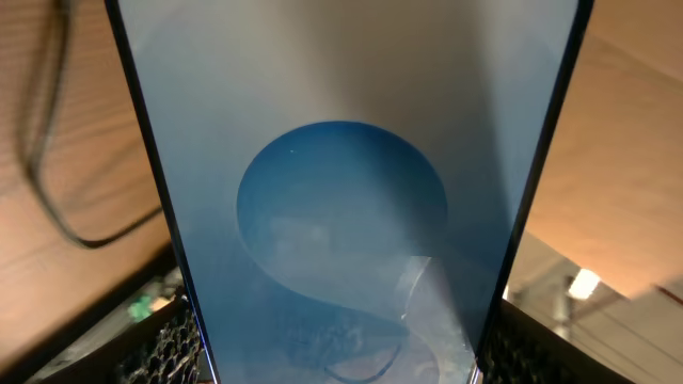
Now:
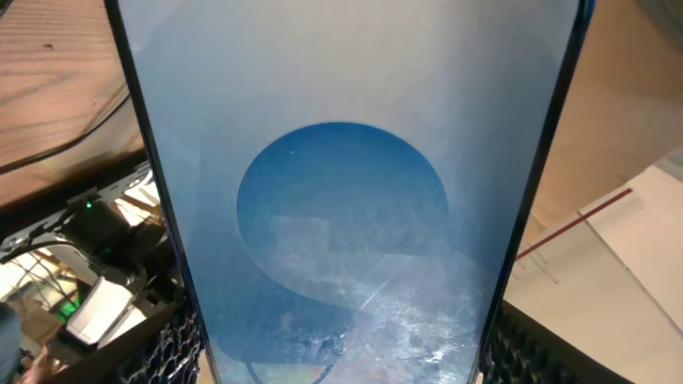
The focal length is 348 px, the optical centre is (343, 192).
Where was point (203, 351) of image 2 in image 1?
moved
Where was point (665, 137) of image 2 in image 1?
out of view
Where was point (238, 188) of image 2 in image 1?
moved
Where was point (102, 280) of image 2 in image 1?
hidden
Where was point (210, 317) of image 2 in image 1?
moved
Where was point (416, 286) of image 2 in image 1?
moved
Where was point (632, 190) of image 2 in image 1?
out of view
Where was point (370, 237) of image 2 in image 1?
moved
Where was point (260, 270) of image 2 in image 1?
moved
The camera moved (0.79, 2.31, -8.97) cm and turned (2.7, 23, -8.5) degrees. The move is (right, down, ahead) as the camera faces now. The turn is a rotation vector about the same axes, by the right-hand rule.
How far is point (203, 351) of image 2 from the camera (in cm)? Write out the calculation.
Same point in image 1: it moved, so can't triangulate
Depth ≈ 9.4 cm
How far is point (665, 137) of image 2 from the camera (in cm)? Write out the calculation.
Same point in image 1: out of view, so can't triangulate
Depth ≈ 75.9 cm
